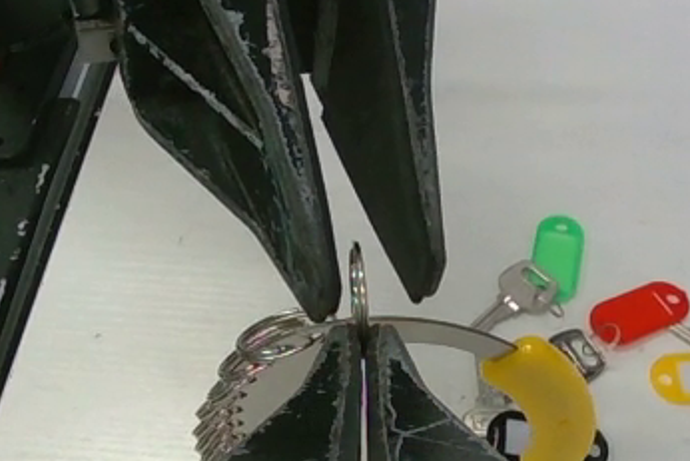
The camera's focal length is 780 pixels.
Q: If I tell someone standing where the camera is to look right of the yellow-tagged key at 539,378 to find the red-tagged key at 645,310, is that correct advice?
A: Yes.
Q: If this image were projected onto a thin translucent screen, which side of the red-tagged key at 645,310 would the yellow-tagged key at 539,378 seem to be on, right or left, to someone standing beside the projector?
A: Left.
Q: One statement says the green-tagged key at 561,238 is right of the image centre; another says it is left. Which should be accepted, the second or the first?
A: The first.
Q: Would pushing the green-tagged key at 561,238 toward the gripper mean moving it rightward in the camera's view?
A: No.
